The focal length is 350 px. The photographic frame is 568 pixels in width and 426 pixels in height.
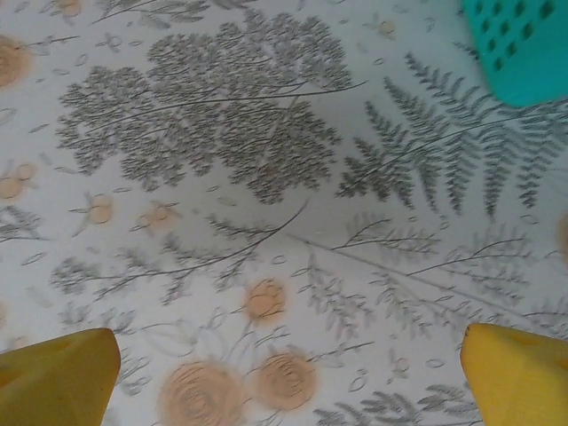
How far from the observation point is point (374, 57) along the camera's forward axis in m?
0.189

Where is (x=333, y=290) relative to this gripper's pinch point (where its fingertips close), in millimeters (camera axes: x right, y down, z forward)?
(22, 3, 78)

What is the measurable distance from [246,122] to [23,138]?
4.47 inches

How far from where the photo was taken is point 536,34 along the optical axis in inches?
5.44

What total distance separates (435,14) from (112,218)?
0.682 ft

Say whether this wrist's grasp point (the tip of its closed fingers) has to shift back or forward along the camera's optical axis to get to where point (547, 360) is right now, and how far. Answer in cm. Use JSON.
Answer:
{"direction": "back", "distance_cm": 2.4}

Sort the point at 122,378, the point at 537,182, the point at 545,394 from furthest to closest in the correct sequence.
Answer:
1. the point at 537,182
2. the point at 122,378
3. the point at 545,394

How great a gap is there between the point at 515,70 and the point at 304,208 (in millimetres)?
117

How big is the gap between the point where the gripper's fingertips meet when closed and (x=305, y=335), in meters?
0.078

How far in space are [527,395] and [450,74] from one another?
170 millimetres

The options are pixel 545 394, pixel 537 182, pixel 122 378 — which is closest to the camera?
pixel 545 394

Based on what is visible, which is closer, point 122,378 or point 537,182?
point 122,378

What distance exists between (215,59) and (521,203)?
18.0 cm

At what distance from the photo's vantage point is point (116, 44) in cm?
18.4

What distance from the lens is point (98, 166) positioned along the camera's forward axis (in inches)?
6.86

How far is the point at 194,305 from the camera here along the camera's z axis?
6.57 inches

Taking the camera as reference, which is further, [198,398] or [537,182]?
[537,182]

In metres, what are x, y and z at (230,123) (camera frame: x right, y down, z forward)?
(-0.029, -0.046, 0.180)

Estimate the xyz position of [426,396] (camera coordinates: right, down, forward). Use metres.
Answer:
(0.068, 0.089, 0.166)

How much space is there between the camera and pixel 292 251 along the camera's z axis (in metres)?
0.173

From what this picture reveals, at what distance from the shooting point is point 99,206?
0.563 feet

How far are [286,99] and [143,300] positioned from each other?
0.124m

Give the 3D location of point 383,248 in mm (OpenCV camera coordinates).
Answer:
(49, 18, 175)

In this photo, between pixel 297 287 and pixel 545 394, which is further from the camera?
pixel 297 287

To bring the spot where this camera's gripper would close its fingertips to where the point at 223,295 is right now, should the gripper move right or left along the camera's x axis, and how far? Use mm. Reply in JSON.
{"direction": "left", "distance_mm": 32}

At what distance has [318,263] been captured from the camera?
173 mm

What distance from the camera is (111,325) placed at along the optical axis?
0.538 feet
